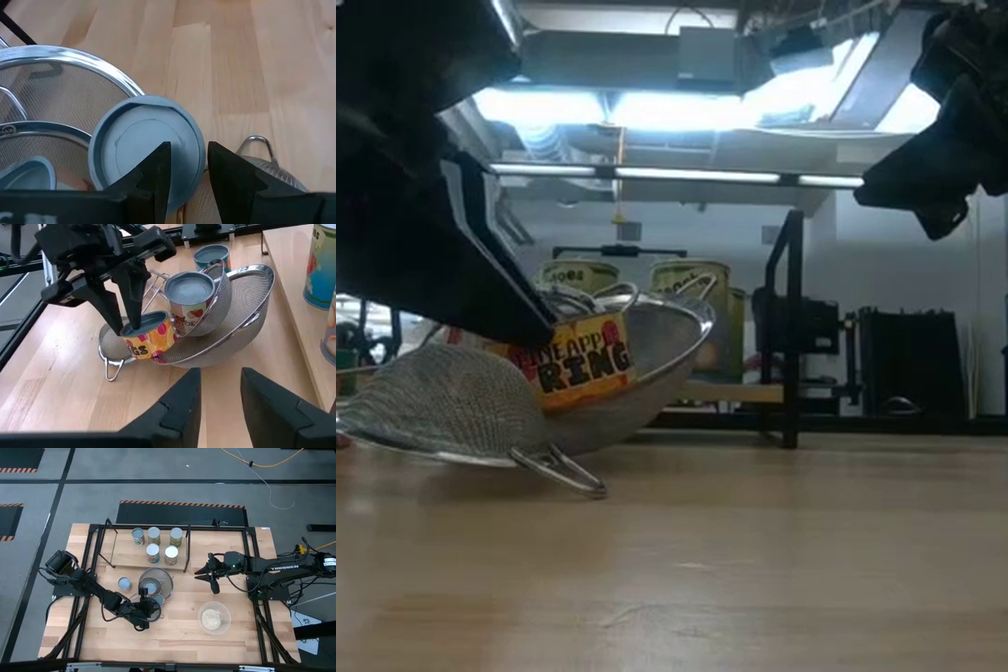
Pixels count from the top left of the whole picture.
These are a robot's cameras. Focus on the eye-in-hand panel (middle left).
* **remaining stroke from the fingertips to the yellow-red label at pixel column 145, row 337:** 171 millimeters
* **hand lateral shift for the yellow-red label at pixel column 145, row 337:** left 76 millimeters
